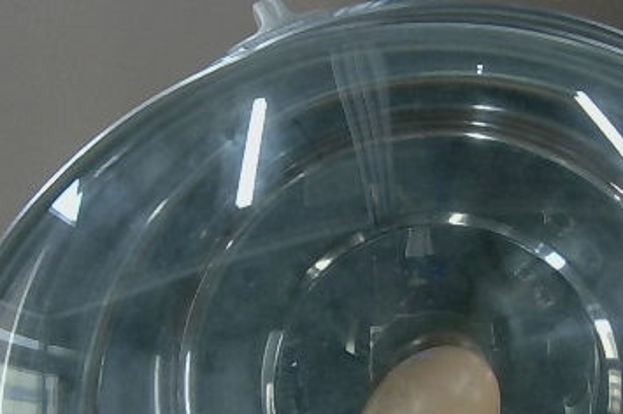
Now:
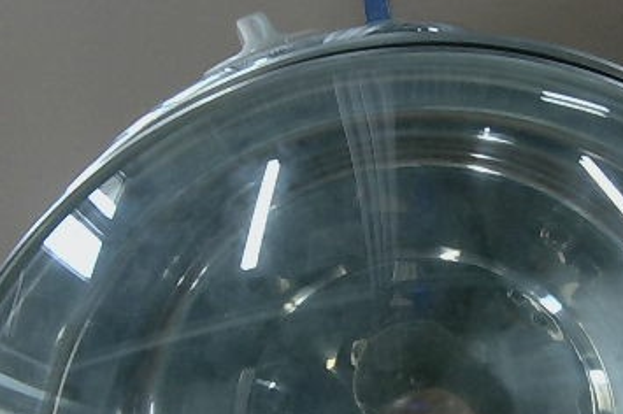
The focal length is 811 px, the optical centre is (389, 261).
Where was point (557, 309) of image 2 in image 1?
[561, 260]
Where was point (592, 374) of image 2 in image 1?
[597, 320]
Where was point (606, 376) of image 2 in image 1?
[610, 321]
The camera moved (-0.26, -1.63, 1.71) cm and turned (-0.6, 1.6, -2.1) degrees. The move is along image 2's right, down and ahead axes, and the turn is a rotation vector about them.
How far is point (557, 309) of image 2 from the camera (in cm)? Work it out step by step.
Match in image 1: (561, 260)
Lens distortion: small
Without the rotation = (561, 260) rotated by (0.6, -1.6, 2.1) degrees = (538, 257)
Shift in y = 257 - 309 = -52 px
Pixels from centre = 257 - 261 = -4 px
Depth = (focal length * move down - pixels from centre * move ahead) / shift = (811 * (-1.63) - (-4) * 1.71) / (-52) = (-1321.93 - (-6.84)) / (-52) = -1315.09 / (-52) = 25.3 cm
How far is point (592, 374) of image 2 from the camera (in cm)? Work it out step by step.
Match in image 1: (597, 320)
Lens distortion: small
Without the rotation = (597, 320) rotated by (0.6, -1.6, 2.1) degrees = (571, 318)
Shift in y = 318 - 374 = -56 px
Pixels from centre = 318 - 261 = 57 px
Depth = (focal length * move down - pixels from centre * move ahead) / shift = (811 * (-1.63) - 57 * 1.71) / (-56) = (-1321.93 - 97.47) / (-56) = -1419.4 / (-56) = 25.3 cm
